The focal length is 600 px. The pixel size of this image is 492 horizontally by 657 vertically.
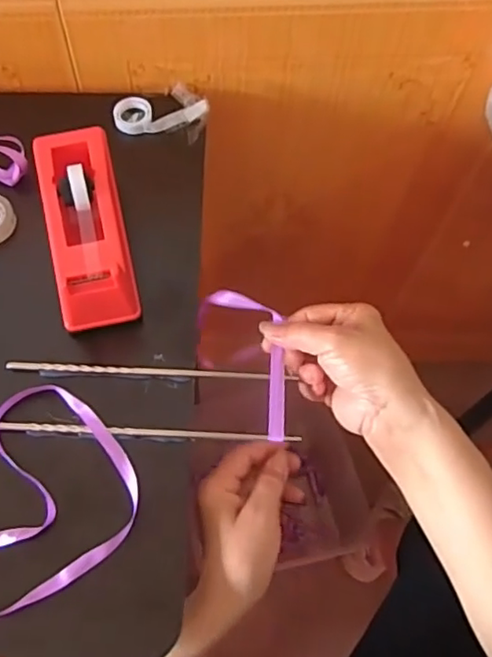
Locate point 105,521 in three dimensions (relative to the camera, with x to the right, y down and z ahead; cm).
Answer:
(-10.0, 13.5, 41.2)

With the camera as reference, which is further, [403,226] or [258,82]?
[403,226]

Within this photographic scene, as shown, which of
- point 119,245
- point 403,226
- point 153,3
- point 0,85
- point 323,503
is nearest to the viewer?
point 119,245

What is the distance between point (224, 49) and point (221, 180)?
183mm

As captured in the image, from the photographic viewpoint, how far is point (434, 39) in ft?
1.94

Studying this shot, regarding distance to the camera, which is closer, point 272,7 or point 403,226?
point 272,7

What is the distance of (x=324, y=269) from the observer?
3.129ft

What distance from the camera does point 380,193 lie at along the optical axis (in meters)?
0.81

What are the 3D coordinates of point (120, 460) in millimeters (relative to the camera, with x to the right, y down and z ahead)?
(-90, 94, 418)

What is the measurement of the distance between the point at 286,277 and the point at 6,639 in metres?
0.65

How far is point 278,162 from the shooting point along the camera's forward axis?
74.7 centimetres

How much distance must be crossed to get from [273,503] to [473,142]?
19.41 inches

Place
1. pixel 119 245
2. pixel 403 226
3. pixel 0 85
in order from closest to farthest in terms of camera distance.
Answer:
pixel 119 245
pixel 0 85
pixel 403 226

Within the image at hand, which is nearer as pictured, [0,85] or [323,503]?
[0,85]

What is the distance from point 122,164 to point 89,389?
232 millimetres

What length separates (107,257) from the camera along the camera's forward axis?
42.9 centimetres

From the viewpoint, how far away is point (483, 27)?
0.59 metres

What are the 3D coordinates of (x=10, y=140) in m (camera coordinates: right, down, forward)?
(-0.219, -0.174, 0.538)

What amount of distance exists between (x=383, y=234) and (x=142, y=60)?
43.7 centimetres

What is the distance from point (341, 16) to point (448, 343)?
716 millimetres

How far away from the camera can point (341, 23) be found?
568 mm

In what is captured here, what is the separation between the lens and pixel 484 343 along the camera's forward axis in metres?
1.10

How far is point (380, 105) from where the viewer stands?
0.67 metres
